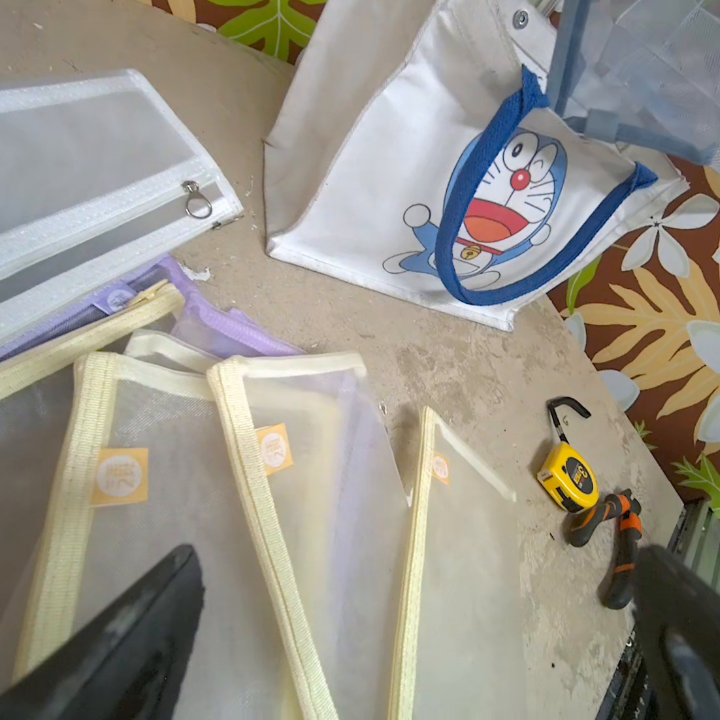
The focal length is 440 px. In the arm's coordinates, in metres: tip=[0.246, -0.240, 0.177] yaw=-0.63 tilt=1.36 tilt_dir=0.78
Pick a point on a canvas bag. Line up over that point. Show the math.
Canvas bag: at (415, 130)
Going straight down, the gripper lands at: (200, 691)
Gap right in the picture ≈ 0.006 m
Gap up in the picture ≈ 0.279 m
Picture right, in the arm's axes = (cos(yaw), sin(yaw)) = (cos(-0.63), sin(-0.63)) = (0.808, -0.589)
Picture up, in the arm's axes = (-sin(yaw), cos(yaw)) = (0.589, 0.808)
Move = gap right × picture right + gap up × picture up = 0.006 × (0.808, -0.589) + 0.279 × (0.589, 0.808) = (0.169, 0.222) m
Target = tip + move = (0.246, -0.240) + (0.169, 0.222) = (0.415, -0.018) m
Length of the move = √(0.169² + 0.222²) = 0.279 m
Lined up before moving (within 0.02 m)? 0.279 ≥ 0.02, so no
